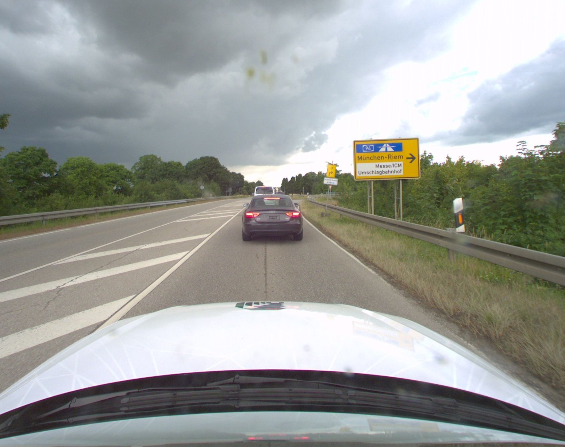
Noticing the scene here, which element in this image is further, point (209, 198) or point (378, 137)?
point (209, 198)

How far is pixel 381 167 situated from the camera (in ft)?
36.6

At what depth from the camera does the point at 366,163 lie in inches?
446

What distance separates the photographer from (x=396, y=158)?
11.3 metres

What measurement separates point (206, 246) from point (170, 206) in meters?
22.4

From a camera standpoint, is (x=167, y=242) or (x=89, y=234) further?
(x=89, y=234)

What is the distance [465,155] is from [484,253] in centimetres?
2353

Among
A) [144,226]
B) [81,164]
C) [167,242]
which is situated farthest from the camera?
[81,164]

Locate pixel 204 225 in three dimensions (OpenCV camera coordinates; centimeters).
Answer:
(-350, 8, 1310)

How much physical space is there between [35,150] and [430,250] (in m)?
52.5

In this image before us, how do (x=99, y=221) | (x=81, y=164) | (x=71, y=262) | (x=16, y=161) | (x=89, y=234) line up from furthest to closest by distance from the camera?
(x=81, y=164), (x=16, y=161), (x=99, y=221), (x=89, y=234), (x=71, y=262)

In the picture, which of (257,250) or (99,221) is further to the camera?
(99,221)

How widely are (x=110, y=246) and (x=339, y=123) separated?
28.8 ft

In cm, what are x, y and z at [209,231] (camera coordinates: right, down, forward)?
(-285, 27, 1135)

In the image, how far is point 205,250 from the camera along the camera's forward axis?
771 cm

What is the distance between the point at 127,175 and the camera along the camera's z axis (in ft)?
210

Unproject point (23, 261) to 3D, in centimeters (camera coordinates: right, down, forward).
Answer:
(-589, 85, 637)

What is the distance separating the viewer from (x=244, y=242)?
886 centimetres

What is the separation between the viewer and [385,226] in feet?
26.6

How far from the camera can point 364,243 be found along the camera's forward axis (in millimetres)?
7684

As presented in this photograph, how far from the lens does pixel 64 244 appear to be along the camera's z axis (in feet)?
27.5

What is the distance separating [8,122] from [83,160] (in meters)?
42.4

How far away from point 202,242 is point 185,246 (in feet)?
2.36
